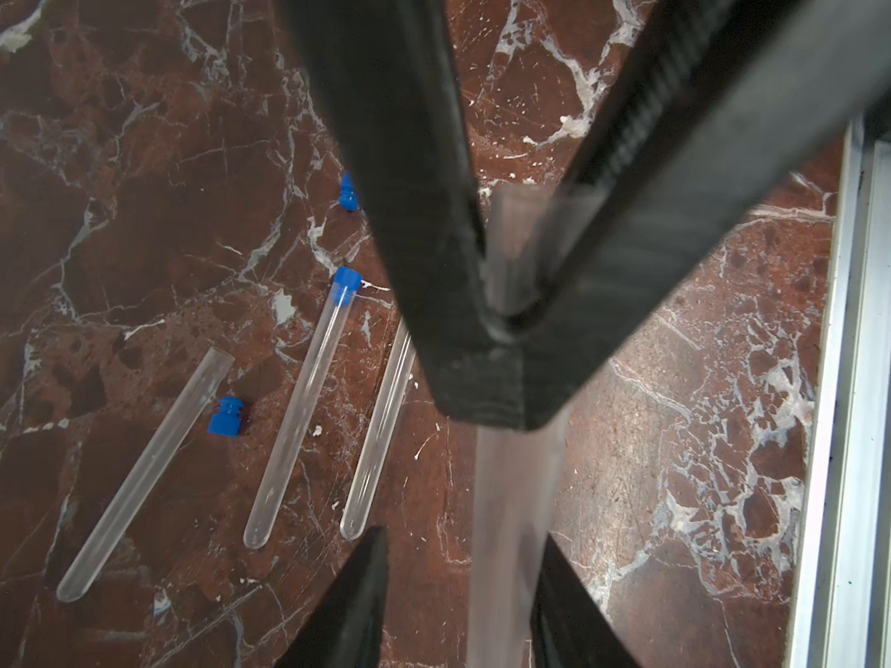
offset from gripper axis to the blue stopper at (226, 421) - 135 millimeters left; 55 millimeters down
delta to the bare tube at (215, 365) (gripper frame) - 147 millimeters left; 32 millimeters down; 132 millimeters forward
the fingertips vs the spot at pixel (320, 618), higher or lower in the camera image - higher
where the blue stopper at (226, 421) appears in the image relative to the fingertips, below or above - above
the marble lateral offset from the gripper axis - 215 millimeters left
